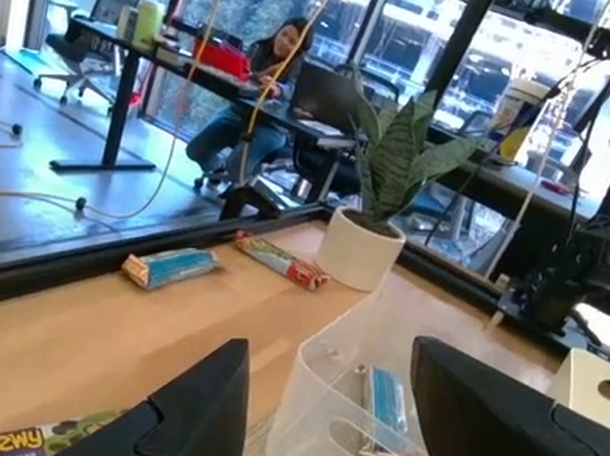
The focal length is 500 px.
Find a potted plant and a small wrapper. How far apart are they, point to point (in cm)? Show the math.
Potted plant: at (398, 160), depth ≈ 59.0 cm
Small wrapper: at (267, 253), depth ≈ 59.2 cm
Gap across the image ≈ 18.8 cm
Depth gap = 59.2 − 59.0 = 0.2 cm
Total distance = √(gap across the image² + depth gap²) = √(18.8² + 0.2²) = 18.8 cm
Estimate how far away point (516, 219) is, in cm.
99.3
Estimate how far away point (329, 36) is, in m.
3.47
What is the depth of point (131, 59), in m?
2.81
